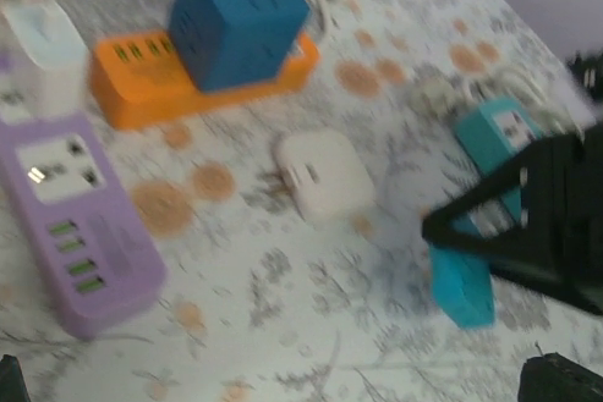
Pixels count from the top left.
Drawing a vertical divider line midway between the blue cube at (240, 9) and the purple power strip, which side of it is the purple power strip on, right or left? left
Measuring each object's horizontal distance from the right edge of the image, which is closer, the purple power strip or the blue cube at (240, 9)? the blue cube
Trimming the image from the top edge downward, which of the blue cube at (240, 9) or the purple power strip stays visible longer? the purple power strip
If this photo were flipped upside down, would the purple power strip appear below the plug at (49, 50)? no
